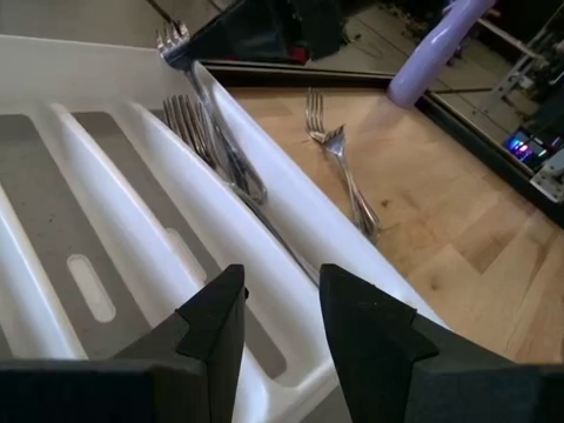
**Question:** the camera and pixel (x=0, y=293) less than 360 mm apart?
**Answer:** Yes.

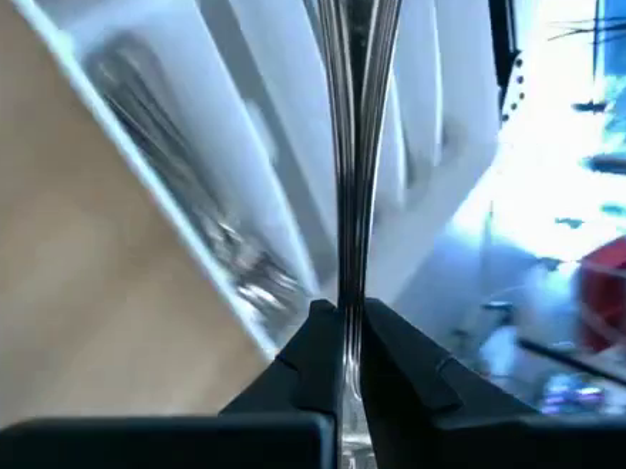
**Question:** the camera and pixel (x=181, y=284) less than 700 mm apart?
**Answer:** Yes.

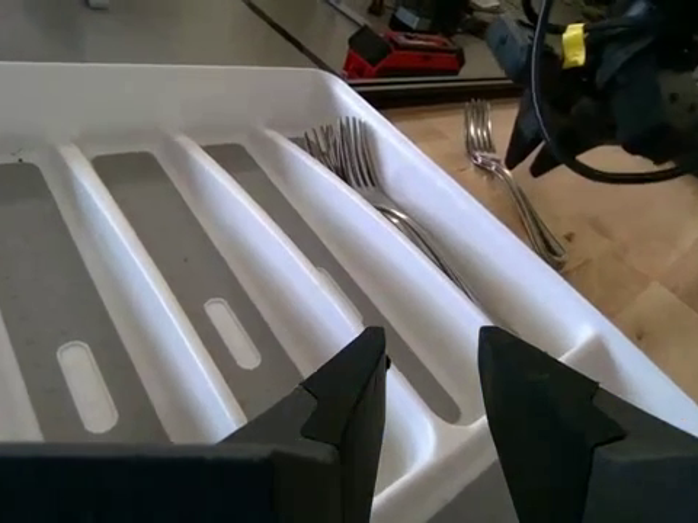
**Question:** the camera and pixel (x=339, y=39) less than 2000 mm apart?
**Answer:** No.

